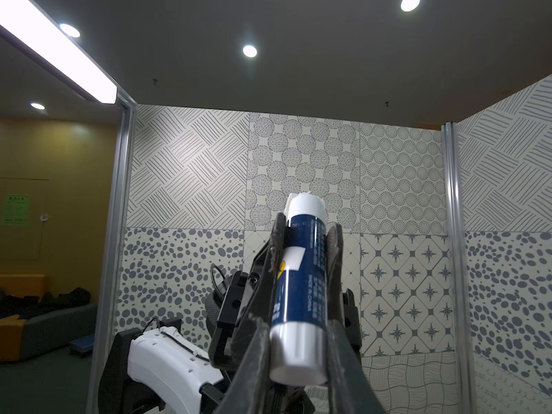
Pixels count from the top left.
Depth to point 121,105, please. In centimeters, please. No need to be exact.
65cm.

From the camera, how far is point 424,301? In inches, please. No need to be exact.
28in.

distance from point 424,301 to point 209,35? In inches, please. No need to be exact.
87in.

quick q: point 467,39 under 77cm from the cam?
No.

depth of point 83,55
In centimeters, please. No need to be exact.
49cm.

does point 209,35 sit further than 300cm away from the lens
No.

